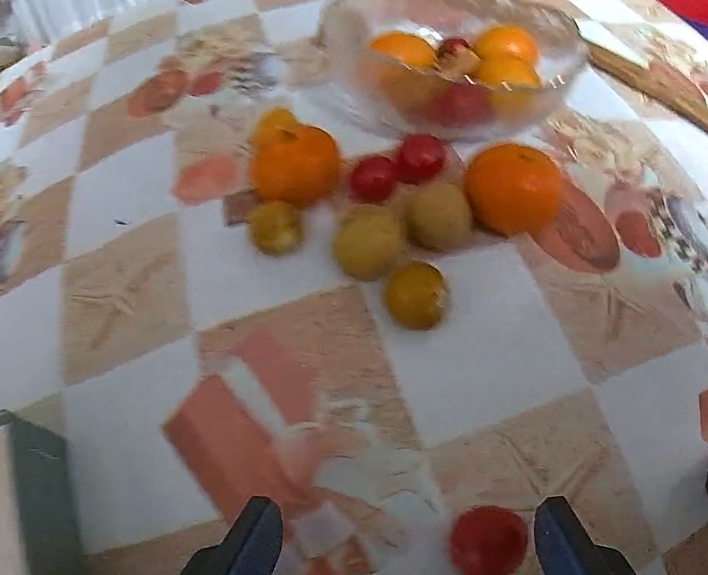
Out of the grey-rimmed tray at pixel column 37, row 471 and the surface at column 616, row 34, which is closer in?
the grey-rimmed tray at pixel column 37, row 471

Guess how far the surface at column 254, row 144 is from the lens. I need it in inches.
approximately 7.8 in

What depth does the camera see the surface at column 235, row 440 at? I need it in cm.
approximately 14.4 cm

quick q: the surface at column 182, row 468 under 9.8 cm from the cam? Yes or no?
no

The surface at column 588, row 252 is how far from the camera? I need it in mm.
approximately 176 mm

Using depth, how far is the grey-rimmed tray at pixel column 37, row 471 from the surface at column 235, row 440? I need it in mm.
approximately 74 mm

